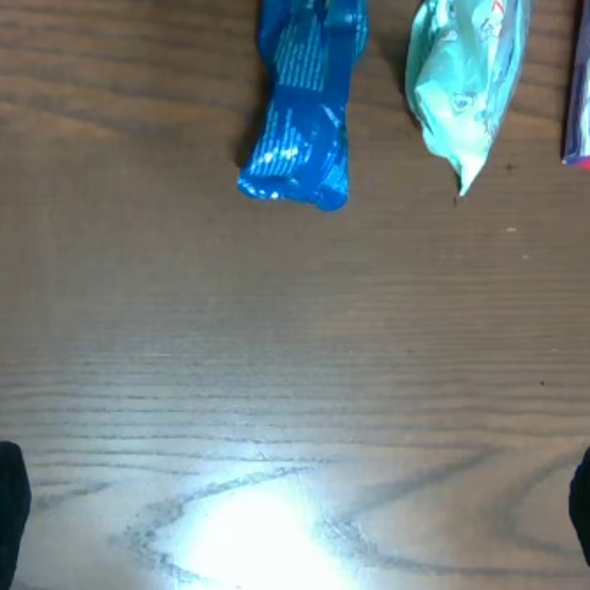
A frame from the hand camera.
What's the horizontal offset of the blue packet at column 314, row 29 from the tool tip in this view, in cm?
From here, 0.8 cm right.

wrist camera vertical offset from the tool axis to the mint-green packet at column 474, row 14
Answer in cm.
6.4 cm up in the wrist view.

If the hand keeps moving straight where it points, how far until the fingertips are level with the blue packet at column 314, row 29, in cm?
About 22.7 cm.

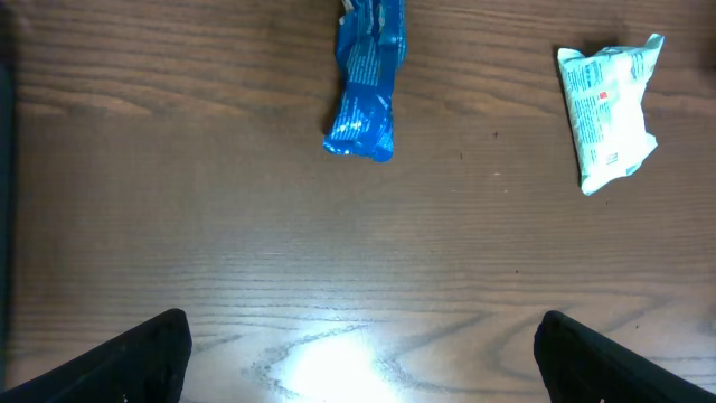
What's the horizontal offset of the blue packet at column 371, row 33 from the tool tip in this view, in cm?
From here, 0.8 cm right.

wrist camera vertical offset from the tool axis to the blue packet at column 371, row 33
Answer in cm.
6.6 cm up in the wrist view.

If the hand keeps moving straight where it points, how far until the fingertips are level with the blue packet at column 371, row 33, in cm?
About 23.9 cm.

